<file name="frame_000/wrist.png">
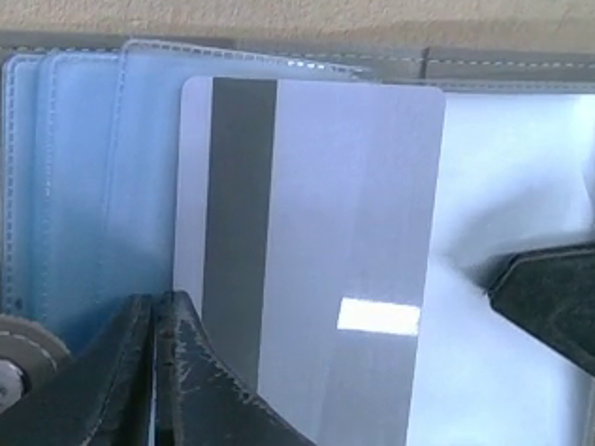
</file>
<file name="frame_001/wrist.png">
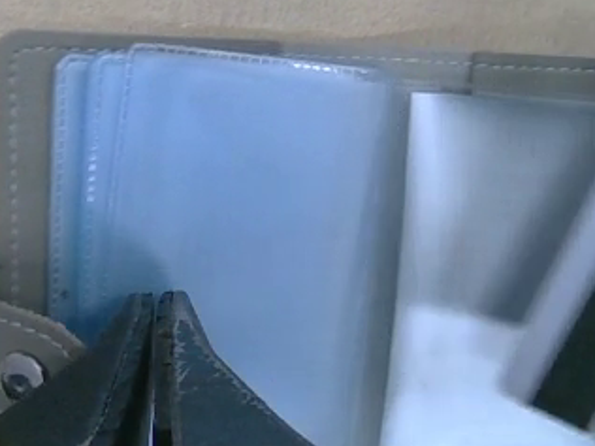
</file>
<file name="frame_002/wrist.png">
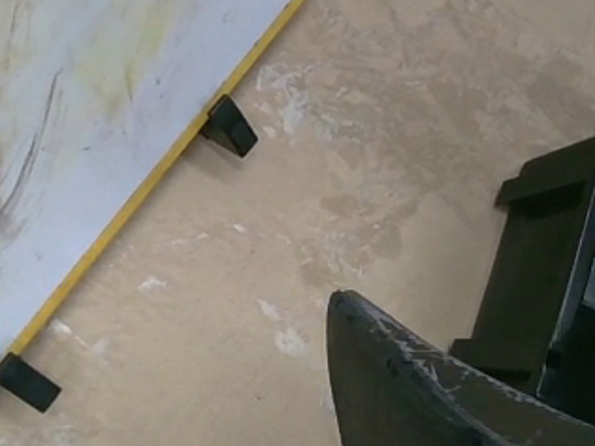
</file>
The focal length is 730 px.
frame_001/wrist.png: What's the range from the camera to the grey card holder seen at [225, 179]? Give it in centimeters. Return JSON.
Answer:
{"answer_cm": 14.9}
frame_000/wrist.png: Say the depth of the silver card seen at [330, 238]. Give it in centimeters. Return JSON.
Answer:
{"answer_cm": 15.7}
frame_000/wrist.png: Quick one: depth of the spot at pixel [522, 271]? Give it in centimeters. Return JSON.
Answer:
{"answer_cm": 16.7}
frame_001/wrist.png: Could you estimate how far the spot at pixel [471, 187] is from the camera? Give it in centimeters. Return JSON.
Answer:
{"answer_cm": 16.6}
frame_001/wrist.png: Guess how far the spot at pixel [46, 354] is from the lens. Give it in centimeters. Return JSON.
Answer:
{"answer_cm": 12.3}
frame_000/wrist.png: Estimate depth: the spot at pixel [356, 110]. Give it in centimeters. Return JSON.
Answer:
{"answer_cm": 15.1}
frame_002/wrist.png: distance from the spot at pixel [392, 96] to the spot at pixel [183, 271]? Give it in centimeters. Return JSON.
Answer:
{"answer_cm": 14.9}
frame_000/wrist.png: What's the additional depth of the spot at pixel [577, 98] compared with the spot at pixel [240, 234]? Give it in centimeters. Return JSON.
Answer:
{"answer_cm": 4.0}
